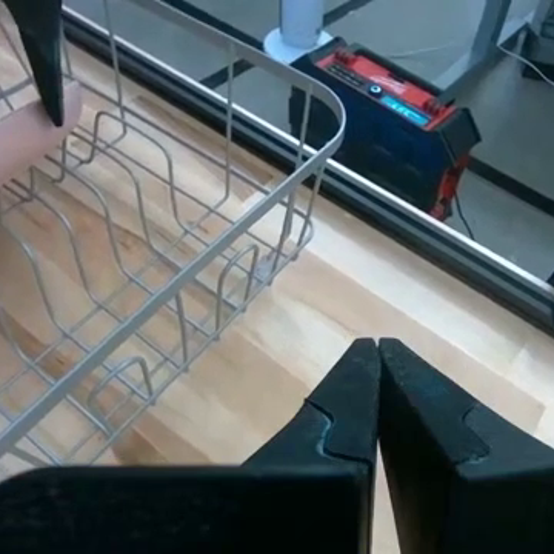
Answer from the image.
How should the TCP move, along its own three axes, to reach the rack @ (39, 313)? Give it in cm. Left 22.0 cm; down 9.1 cm; forward 21.5 cm
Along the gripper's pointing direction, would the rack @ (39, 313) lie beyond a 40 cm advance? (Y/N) N
